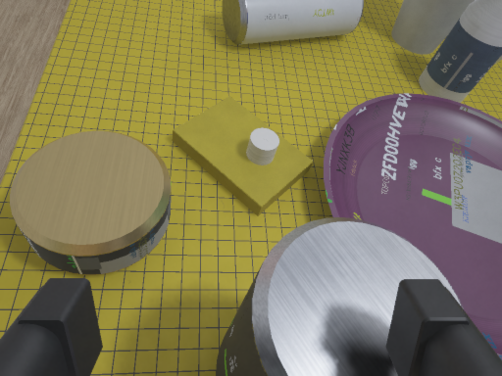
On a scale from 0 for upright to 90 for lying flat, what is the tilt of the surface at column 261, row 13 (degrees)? 32
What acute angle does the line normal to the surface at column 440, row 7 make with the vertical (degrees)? 83
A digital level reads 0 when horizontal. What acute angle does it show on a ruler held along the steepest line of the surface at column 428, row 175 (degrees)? 0
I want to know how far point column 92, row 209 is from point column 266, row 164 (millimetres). 121
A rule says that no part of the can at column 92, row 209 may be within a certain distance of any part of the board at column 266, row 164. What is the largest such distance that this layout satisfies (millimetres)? 32
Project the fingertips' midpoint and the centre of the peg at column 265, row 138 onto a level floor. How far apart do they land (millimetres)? 149
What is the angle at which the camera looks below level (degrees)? 54
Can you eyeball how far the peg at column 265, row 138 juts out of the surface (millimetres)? 17
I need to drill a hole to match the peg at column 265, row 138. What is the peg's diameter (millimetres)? 20
